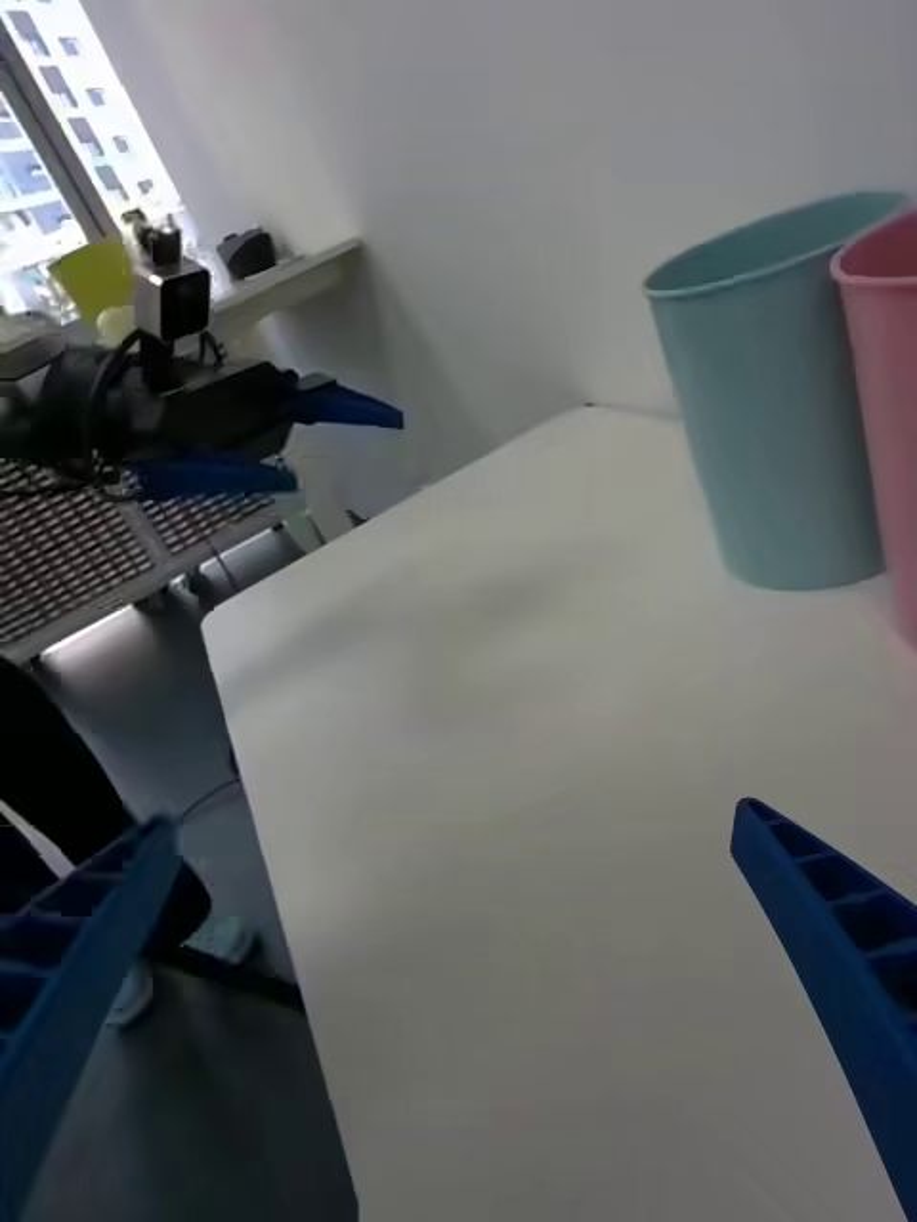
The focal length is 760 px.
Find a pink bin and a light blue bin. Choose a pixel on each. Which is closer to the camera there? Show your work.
Pink bin: at (877, 281), depth ≈ 32.2 cm
Light blue bin: at (755, 350), depth ≈ 43.8 cm
Compare the depths: 32.2 < 43.8
Closer to the camera: pink bin
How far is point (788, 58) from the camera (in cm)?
55.6
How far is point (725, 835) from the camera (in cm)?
38.2
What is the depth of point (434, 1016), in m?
0.36
